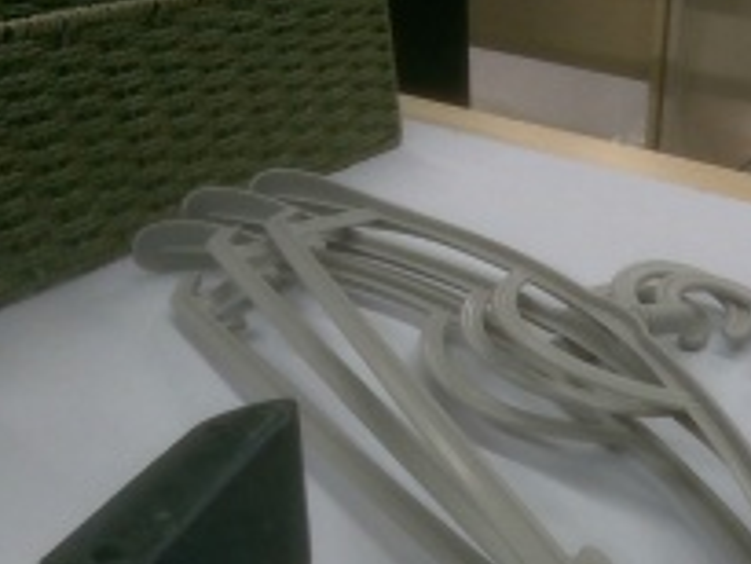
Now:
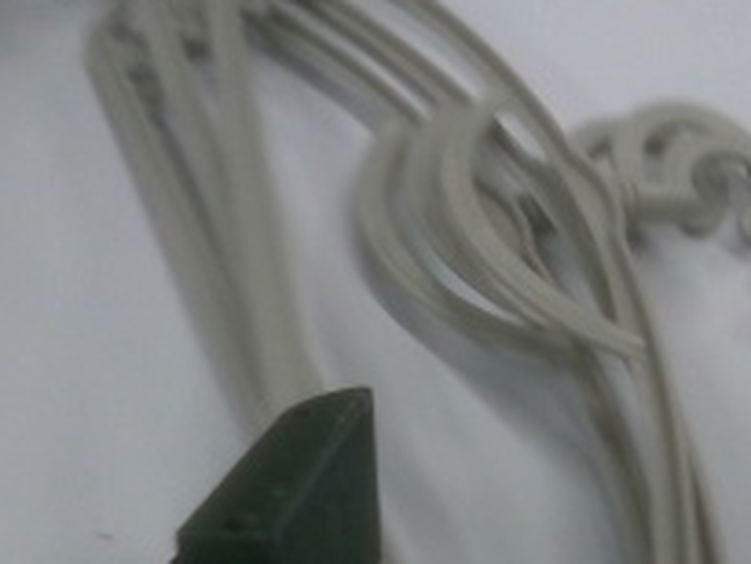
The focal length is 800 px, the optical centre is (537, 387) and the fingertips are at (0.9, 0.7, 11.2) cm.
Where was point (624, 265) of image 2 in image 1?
[658, 353]
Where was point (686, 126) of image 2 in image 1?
[664, 273]
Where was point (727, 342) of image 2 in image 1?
[745, 412]
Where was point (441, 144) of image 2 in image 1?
[488, 304]
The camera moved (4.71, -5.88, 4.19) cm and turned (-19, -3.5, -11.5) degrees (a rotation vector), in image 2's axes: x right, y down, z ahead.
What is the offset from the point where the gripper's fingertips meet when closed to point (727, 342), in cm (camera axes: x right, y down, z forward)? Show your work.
In image 1: (745, 412)
Lens distortion: small
Without the rotation = (745, 412) rotated by (19, 3.5, 11.5) degrees = (825, 189)
Disparity in y = 189 − 342 = -153 px
Pixels from centre = 189 − 387 = -198 px
Depth = (focal length × move down − pixels from centre × move ahead) / disparity = (800 × (-5.88) − (-198) × 4.19) / (-153) = (-4704 − (-829.62)) / (-153) = -3874.38 / (-153) = 25.3 cm
Right of the camera = (x − centre x) × depth / focal length = (727 − 537) × 25.3 / 800 = 6.0 cm
Down from the camera = (y − centre y) × depth / focal length = (342 − 387) × 25.3 / 800 = -1.4 cm
Offset = (right, down, depth) − fingertips = (6.0, -1.4, 25.3) − (0.9, 0.7, 11.2) = (5.1, -2.1, 14.1) cm
Is that point where the fingertips would close? no
